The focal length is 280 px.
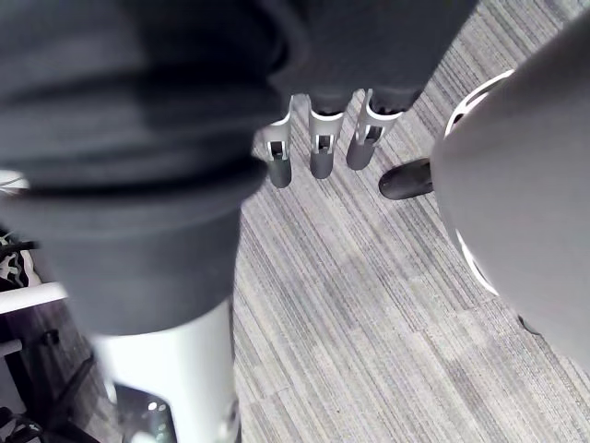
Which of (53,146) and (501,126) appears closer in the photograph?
(53,146)

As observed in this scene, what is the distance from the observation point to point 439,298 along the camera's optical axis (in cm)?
58.7

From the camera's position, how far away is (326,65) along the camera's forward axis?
70 mm

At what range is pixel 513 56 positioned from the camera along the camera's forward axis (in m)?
0.52

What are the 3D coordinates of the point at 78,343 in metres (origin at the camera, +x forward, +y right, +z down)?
(1.050, -0.785, 0.427)

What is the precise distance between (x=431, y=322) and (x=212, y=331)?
637mm

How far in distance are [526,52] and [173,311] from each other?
74.5 cm

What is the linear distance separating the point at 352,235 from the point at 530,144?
20.49 inches

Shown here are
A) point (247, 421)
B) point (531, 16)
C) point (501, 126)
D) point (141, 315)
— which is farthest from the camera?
point (247, 421)

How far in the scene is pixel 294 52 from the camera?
6.4 centimetres

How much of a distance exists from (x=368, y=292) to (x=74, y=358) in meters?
1.15

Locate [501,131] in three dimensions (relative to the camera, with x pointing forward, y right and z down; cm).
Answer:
(16.4, 12.9, -5.9)

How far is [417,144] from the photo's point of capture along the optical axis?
595 mm

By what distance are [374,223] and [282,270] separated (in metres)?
0.27

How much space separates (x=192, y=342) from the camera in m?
0.07

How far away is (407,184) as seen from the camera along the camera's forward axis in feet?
1.91

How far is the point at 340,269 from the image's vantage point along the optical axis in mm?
676

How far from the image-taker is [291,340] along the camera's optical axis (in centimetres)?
73.8

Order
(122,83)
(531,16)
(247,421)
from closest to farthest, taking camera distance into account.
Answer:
(122,83)
(531,16)
(247,421)

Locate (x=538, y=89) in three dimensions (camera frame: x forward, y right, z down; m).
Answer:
(0.140, 0.131, -0.073)

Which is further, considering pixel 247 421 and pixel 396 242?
pixel 247 421

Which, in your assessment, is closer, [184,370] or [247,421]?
[184,370]

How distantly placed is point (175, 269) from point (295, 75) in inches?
2.25
